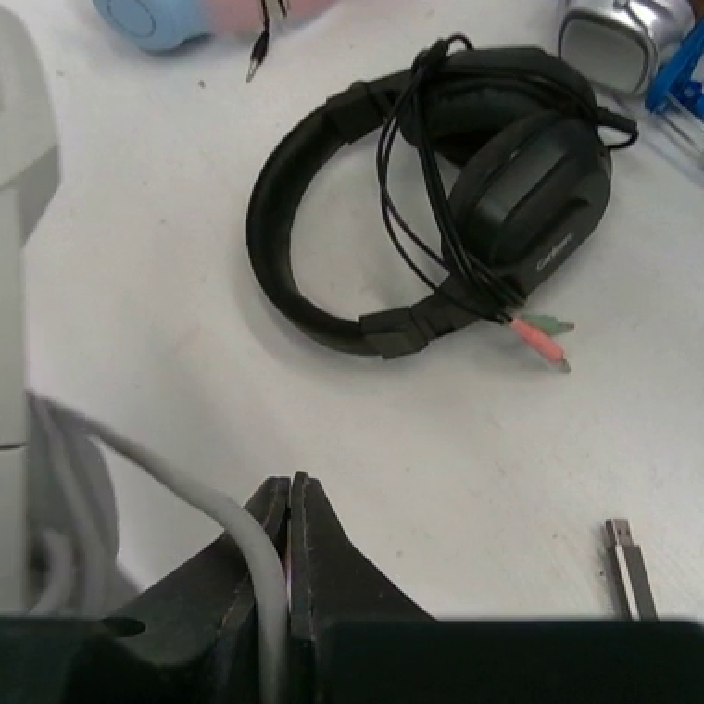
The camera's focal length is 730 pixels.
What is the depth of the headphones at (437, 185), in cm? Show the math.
Actual size ≈ 16.8 cm
Endpoints: (308, 337), (549, 55)
Apparent size = √((549 − 308)² + (337 − 55)²) = 371 px
Depth = focal length × actual size ÷ apparent size = 730 × 16.8 ÷ 371 = 33.1 cm
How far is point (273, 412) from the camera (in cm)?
39.0
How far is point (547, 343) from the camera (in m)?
0.336
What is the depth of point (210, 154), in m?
0.458
